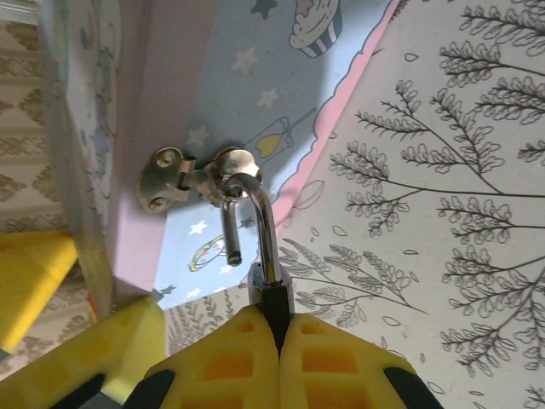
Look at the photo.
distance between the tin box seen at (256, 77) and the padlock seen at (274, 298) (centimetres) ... 6
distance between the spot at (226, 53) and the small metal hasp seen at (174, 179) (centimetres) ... 4
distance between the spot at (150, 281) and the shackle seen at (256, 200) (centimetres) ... 6
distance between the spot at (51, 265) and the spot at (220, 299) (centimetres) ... 10
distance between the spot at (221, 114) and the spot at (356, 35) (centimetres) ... 5
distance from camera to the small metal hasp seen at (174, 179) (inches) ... 4
